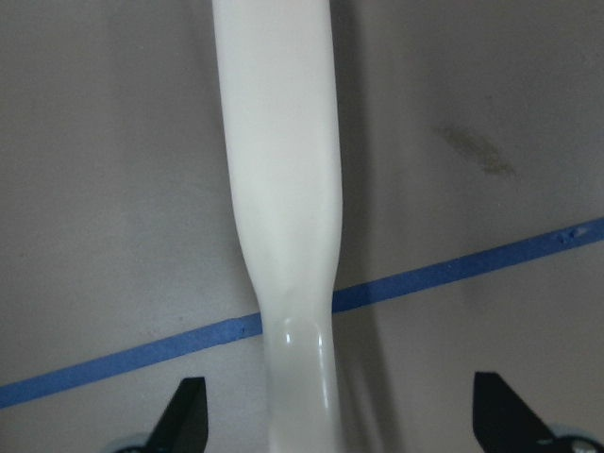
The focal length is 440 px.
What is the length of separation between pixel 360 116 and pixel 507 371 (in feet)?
0.442

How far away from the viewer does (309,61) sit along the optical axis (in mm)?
147

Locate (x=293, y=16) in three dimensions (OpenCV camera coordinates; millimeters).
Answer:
(-4, -69, 145)

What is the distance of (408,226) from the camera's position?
0.200 m

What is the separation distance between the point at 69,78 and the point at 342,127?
12.4cm

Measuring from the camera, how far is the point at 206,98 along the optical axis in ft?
0.645

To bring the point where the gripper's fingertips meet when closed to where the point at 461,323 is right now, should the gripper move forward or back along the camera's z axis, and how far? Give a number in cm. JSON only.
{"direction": "forward", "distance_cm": 4.1}

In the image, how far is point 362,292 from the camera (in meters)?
0.200

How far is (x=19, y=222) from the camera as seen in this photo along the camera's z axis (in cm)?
19.8

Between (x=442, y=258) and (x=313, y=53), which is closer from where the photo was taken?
(x=313, y=53)

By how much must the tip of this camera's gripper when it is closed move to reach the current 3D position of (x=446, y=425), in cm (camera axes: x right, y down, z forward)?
(5.4, 3.4, 4.3)

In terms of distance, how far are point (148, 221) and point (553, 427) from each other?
0.687 feet

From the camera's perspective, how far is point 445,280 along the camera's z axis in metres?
0.200

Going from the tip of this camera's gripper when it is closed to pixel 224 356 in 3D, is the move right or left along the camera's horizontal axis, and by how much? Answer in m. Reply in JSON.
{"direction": "left", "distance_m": 0.048}

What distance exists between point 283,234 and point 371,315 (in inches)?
3.08

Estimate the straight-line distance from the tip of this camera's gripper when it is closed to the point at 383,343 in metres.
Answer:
0.048

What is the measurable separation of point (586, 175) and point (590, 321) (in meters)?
0.067

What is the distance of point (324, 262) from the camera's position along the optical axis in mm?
149

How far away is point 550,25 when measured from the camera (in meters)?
0.197

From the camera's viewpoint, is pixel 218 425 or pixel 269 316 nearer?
pixel 269 316

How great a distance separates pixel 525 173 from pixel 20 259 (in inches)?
9.17

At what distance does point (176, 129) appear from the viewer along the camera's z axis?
7.76 inches

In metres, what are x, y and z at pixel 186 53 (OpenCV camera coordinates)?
(-0.052, -0.077, 0.196)

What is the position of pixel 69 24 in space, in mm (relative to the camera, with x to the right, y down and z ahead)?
(-105, -90, 195)

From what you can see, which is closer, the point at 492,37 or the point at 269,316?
the point at 269,316
